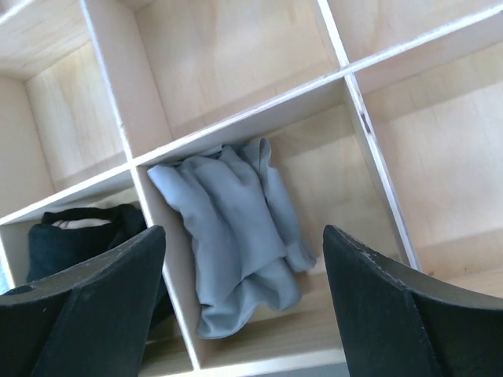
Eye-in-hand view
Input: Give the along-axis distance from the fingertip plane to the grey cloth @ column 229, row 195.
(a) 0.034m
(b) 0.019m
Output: b
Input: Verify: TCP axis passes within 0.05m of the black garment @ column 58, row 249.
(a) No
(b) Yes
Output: a
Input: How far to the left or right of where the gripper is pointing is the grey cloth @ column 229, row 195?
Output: Left 0.007m.
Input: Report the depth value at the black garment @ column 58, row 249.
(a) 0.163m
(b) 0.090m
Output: a
